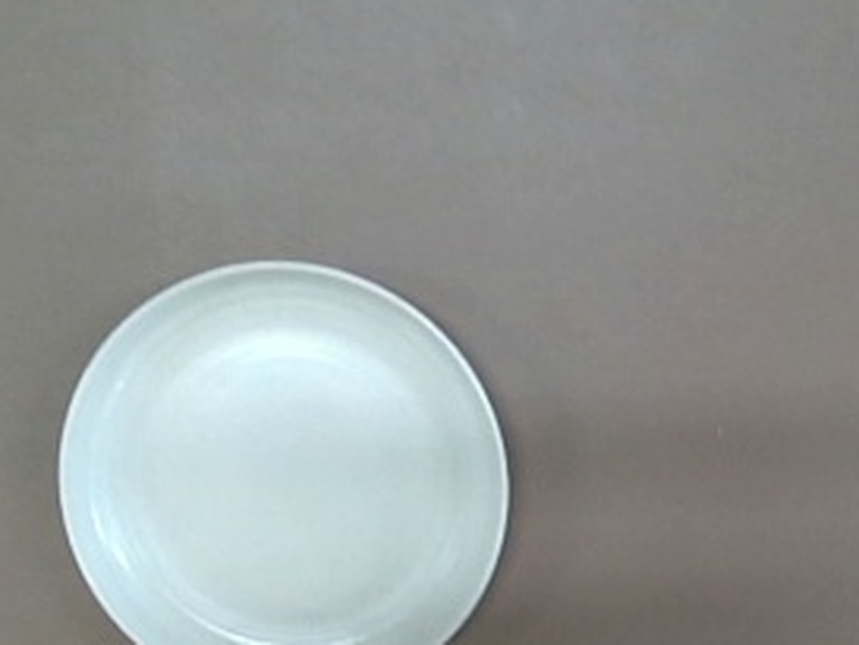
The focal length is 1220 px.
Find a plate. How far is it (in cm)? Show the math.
Pixel: (278, 445)
Edges: (61, 481), (508, 481)
Size in the image = 508 − 61 = 447 px
True size ≈ 19.7 cm
Depth = focal length × true size / size in the image = 1220 × 19.7 / 447 = 53.8 cm
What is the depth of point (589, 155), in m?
0.53
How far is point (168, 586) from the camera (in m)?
0.56
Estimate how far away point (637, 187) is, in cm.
52.9
